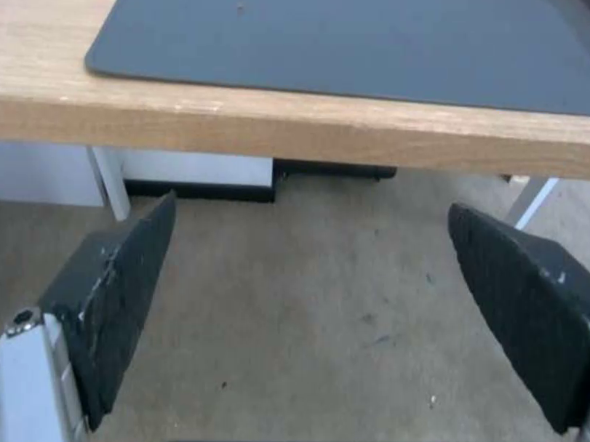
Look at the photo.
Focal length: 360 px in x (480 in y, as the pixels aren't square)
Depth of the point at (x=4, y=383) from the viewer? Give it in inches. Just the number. 2.5
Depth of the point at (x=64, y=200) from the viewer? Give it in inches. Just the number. 42.3
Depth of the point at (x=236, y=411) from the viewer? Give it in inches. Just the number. 31.8
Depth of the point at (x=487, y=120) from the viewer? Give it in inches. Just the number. 8.5
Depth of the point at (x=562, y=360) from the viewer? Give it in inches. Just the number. 3.3
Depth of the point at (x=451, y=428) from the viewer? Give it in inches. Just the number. 33.3
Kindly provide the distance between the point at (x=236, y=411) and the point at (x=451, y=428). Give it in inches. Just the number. 19.8
